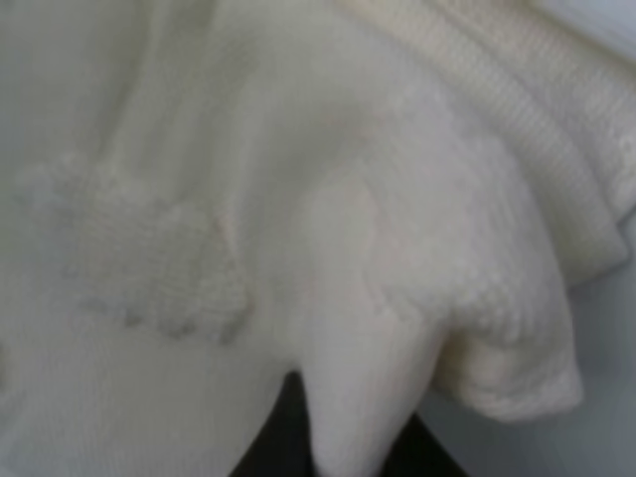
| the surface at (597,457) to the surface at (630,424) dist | 1 cm |
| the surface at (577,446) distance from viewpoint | 11 cm |
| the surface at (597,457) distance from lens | 11 cm |
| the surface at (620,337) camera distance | 11 cm |
